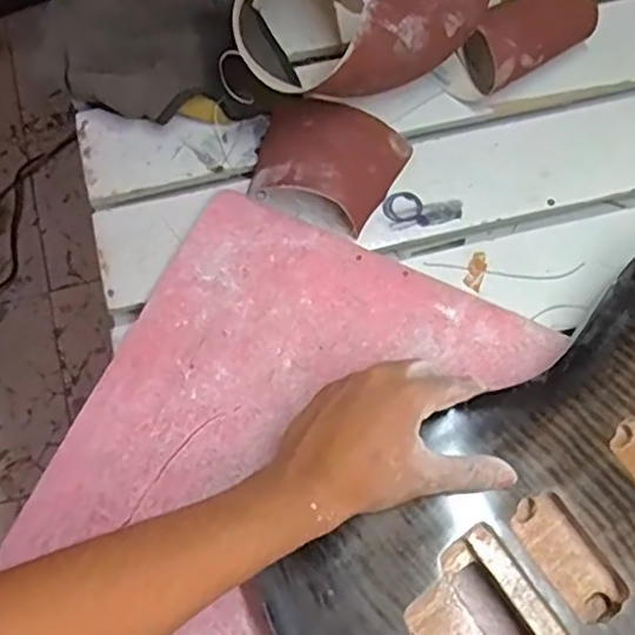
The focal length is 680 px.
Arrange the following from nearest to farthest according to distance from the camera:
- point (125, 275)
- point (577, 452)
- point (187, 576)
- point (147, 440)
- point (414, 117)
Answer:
point (187, 576), point (577, 452), point (147, 440), point (125, 275), point (414, 117)

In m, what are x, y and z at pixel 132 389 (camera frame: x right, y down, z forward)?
(-0.139, 0.054, 0.507)

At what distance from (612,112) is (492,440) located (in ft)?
1.123

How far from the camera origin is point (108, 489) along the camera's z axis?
1.594 feet

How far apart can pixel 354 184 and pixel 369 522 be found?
0.848 feet

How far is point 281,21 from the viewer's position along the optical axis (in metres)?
0.620

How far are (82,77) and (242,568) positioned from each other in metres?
0.434

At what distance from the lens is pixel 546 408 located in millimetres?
464

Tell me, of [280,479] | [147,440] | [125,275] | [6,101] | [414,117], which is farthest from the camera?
[6,101]

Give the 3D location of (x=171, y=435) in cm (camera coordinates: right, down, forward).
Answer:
(-10.8, 8.7, 49.8)

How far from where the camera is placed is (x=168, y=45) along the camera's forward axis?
0.605 m

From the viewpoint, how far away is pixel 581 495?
440 millimetres

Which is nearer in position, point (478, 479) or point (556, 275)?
point (478, 479)

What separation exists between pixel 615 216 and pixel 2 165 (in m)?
1.375

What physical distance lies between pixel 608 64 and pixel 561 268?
8.11 inches

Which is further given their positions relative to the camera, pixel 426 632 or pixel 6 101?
pixel 6 101

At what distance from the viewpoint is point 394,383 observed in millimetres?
432

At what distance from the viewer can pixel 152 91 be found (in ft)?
1.849

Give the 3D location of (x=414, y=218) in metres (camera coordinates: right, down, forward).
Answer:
(0.081, -0.083, 0.566)

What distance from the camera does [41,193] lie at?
58.45 inches

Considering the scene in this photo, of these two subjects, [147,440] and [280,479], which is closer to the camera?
[280,479]

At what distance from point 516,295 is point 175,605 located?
35.4cm

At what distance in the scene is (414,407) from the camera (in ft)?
1.396
